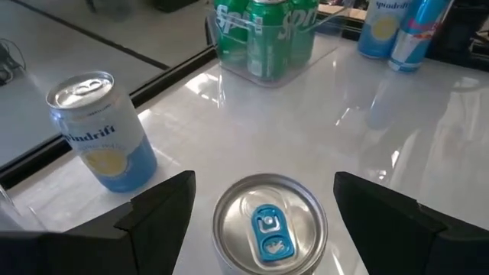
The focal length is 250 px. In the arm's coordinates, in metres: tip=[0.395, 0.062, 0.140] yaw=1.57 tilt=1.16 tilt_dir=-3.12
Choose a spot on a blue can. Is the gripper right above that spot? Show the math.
Blue can: at (426, 11)
Spot straight below the gripper: (267, 238)
Error right in the image ≈ 0.255 m
Error up in the image ≈ 0.330 m
Image right, in the arm's axes = (cos(yaw), sin(yaw)) = (cos(1.57), sin(1.57)) = (0.001, 1.000)
Image up, in the arm's axes = (-sin(yaw), cos(yaw)) = (-1.000, 0.001)
Move = error right · image right + error up · image up = 0.255 · (0.001, 1.000) + 0.330 · (-1.000, 0.001) = (-0.330, 0.255) m
Goal = tip + move = (0.395, 0.062) + (-0.330, 0.255) = (0.065, 0.317) m
Length of the move = √((-0.330)² + 0.255²) = 0.417 m
Lined up (within 0.02 m)? 0.417 ≥ 0.02, so no
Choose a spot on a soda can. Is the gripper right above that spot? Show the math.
Soda can: at (94, 115)
Spot straight below the gripper: (267, 238)
Error right in the image ≈ -0.136 m
Error up in the image ≈ 0.093 m
Image right, in the arm's axes = (cos(yaw), sin(yaw)) = (cos(1.57), sin(1.57)) = (0.001, 1.000)
Image up, in the arm's axes = (-sin(yaw), cos(yaw)) = (-1.000, 0.001)
Move = error right · image right + error up · image up = -0.136 · (0.001, 1.000) + 0.093 · (-1.000, 0.001) = (-0.093, -0.136) m
Goal = tip + move = (0.395, 0.062) + (-0.093, -0.136) = (0.302, -0.074) m
Length of the move = √((-0.093)² + (-0.136)²) = 0.165 m
Lined up (within 0.02 m)? 0.165 ≥ 0.02, so no
